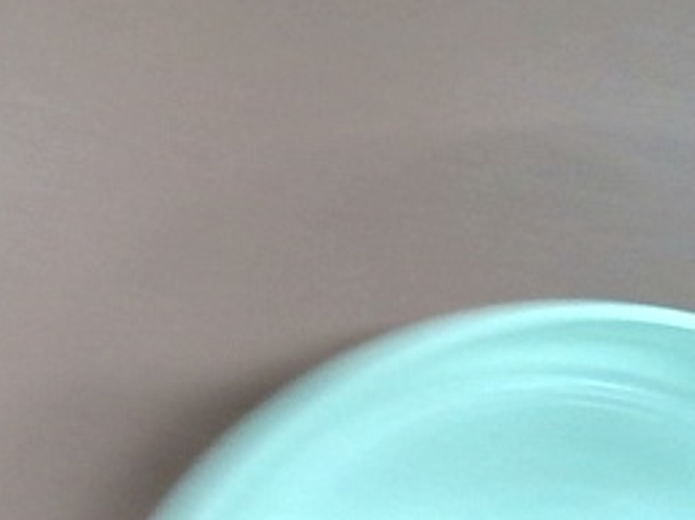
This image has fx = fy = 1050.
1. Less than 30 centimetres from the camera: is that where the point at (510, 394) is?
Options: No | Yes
Yes
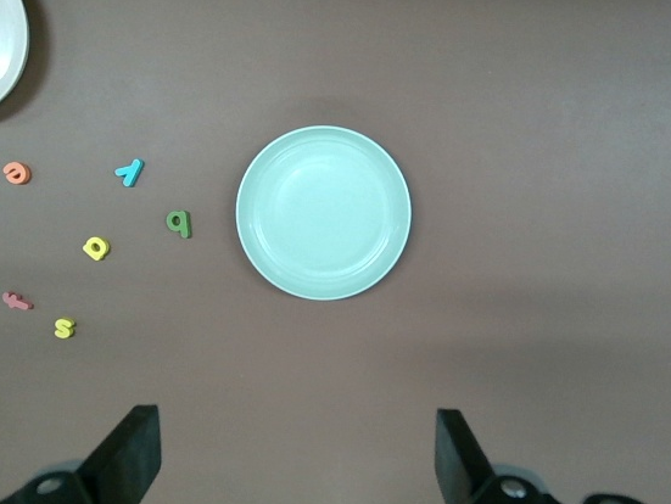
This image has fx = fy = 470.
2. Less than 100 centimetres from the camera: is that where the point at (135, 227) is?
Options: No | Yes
Yes
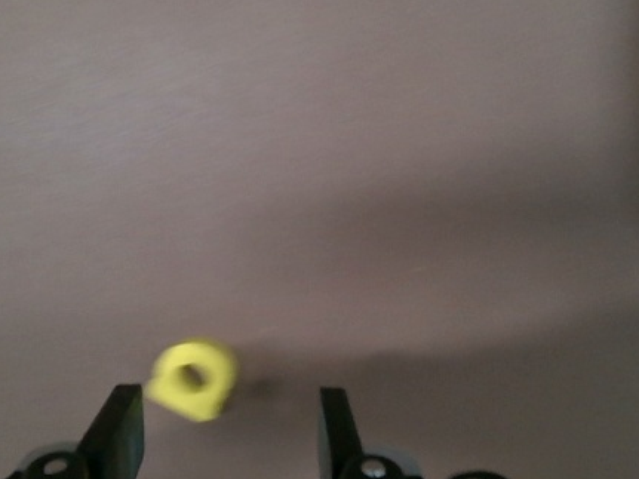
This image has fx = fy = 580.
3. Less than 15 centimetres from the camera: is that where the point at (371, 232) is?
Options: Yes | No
No
